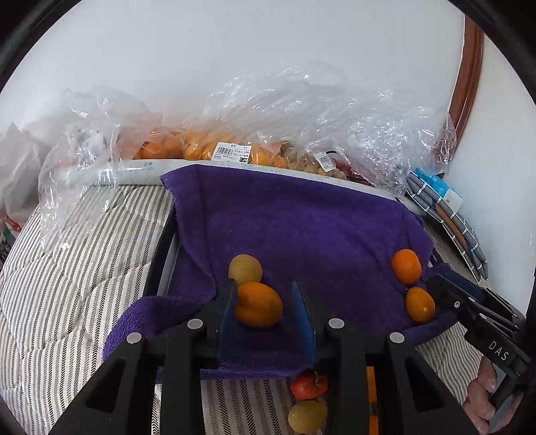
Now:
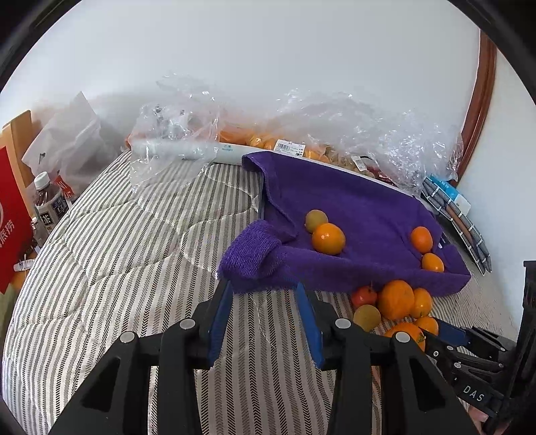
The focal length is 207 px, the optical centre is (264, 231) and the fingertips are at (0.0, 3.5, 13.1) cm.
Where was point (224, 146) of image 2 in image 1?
[145, 164]
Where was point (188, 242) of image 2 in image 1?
[90, 312]
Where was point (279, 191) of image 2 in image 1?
[199, 224]
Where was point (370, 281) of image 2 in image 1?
[315, 370]
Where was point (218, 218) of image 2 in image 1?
[123, 273]
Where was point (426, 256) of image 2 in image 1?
[412, 292]
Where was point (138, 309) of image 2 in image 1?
[55, 391]
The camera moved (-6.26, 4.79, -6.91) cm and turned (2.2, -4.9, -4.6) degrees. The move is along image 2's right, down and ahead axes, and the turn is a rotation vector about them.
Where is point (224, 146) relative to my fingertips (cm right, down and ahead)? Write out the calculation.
Match in image 1: (145, 164)
Lens distortion: too large to triangulate
Depth ≈ 30.7 cm
Right of the camera ≈ -6.3 cm
Down from the camera ≈ -13.7 cm
From the fingertips = (right, down, depth) - fingertips = (-6.3, -13.7, 30.7) - (0.0, 3.5, 13.1) = (-6.3, -17.2, 17.6) cm
Between the fingers? no
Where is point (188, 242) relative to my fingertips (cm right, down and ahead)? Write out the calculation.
Match in image 1: (90, 312)
Lens distortion: too large to triangulate
Depth ≈ 19.0 cm
Right of the camera ≈ -7.3 cm
Down from the camera ≈ 1.1 cm
From the fingertips = (right, down, depth) - fingertips = (-7.3, 1.1, 19.0) - (0.0, 3.5, 13.1) = (-7.3, -2.4, 5.9) cm
Between the fingers? no
